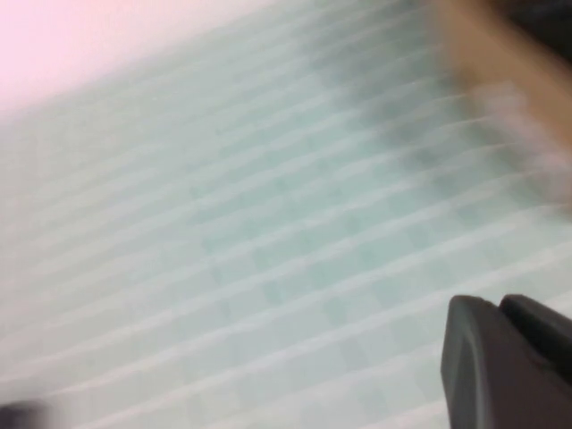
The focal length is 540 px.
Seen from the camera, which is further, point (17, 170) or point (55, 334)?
point (17, 170)

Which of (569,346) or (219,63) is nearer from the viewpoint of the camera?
(569,346)

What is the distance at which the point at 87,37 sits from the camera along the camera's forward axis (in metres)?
0.712

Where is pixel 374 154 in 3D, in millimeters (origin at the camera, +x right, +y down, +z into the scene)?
(92, -67, 537)

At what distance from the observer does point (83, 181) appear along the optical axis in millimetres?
663

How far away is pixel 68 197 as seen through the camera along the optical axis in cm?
65.7

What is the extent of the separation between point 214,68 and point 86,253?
0.948ft

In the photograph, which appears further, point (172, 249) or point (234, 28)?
point (234, 28)

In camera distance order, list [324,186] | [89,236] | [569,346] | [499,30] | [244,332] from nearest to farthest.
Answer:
[569,346] < [499,30] < [244,332] < [324,186] < [89,236]

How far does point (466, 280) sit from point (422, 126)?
0.176 metres

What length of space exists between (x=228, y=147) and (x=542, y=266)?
34.7cm

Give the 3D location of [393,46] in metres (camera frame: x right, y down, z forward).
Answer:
(0.126, -0.199, 0.617)

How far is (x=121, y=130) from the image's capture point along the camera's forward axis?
2.281 feet

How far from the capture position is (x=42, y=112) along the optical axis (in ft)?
2.559

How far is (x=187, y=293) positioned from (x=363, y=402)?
0.656 feet

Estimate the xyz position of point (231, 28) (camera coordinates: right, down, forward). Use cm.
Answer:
(-7.0, -26.6, 74.5)

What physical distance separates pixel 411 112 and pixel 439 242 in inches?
6.30

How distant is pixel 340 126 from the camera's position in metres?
0.574

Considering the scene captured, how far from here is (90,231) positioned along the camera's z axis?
610 millimetres

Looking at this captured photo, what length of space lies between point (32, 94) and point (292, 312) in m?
0.525

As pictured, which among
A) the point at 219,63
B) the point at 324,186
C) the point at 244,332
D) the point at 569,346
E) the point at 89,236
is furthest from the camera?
the point at 219,63

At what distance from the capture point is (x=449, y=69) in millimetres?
569

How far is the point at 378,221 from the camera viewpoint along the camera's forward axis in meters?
0.491
